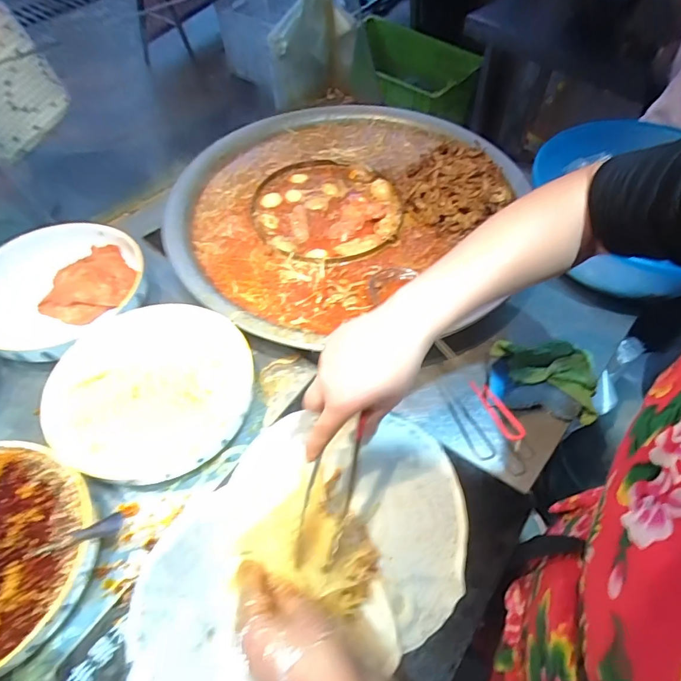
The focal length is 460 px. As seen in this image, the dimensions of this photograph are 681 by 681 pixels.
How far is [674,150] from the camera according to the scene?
0.308 meters

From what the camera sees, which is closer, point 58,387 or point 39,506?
point 39,506

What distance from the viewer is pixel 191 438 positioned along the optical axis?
0.527 m

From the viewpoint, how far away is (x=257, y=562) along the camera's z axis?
42.5cm

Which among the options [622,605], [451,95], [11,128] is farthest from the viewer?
[451,95]

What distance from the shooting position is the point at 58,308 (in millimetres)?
666

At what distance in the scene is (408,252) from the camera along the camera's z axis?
706 millimetres

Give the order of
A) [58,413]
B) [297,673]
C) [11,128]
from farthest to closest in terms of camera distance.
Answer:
[11,128] → [58,413] → [297,673]

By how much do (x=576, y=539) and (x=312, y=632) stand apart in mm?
246

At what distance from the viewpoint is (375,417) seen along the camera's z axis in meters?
0.417

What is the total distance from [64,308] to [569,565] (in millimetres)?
694

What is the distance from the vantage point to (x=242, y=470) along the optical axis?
51.6 centimetres

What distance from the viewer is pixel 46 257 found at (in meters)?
0.718

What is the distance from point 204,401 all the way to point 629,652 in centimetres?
47.6

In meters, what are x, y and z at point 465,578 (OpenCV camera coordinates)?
(0.124, 0.237, 0.433)

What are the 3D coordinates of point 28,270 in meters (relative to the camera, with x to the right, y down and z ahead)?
(-0.465, -0.103, 0.716)

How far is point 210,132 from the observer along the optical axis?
87.2cm

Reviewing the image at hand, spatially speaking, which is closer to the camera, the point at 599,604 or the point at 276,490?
the point at 599,604

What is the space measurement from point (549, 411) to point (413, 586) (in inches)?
10.89

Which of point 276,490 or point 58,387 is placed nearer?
point 276,490

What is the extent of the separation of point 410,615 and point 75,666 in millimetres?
309

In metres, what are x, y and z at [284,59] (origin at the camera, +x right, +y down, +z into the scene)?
(-0.112, -0.577, 0.977)

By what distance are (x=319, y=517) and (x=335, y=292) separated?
0.321 meters
